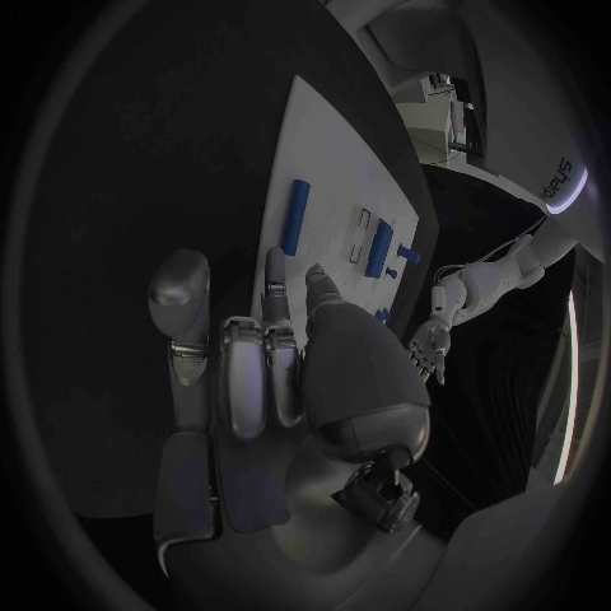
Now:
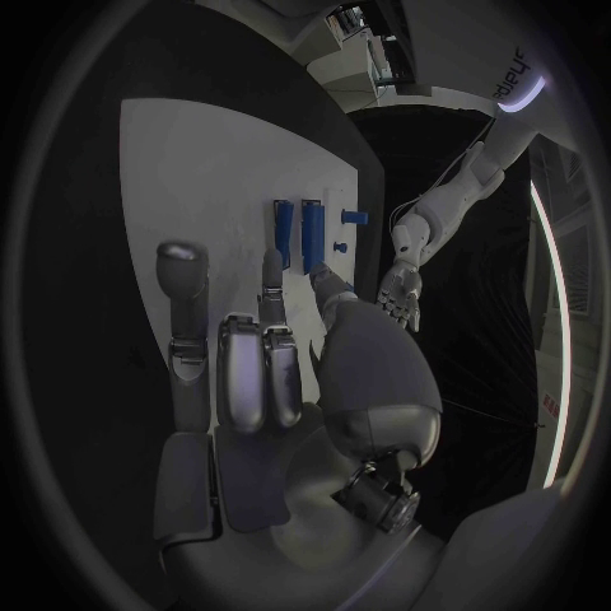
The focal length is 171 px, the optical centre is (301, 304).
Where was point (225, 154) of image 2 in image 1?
[341, 156]
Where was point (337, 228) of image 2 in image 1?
[393, 257]
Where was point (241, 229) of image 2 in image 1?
[335, 214]
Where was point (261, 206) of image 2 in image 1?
[351, 206]
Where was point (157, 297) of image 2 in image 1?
[271, 221]
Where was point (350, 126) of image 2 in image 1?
[421, 175]
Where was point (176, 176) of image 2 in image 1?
[310, 150]
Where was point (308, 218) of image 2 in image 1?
[380, 234]
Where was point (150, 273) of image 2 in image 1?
[274, 201]
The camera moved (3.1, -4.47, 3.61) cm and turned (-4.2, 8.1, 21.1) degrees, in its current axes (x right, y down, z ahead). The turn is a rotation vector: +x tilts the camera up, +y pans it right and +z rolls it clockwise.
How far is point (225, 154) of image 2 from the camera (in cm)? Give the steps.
Match in image 1: (341, 156)
Lens distortion: too large to triangulate
Depth by eye ≈ 10.6 cm
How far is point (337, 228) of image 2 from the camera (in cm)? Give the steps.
Match in image 1: (393, 257)
Lens distortion: too large to triangulate
Depth by eye ≈ 27.1 cm
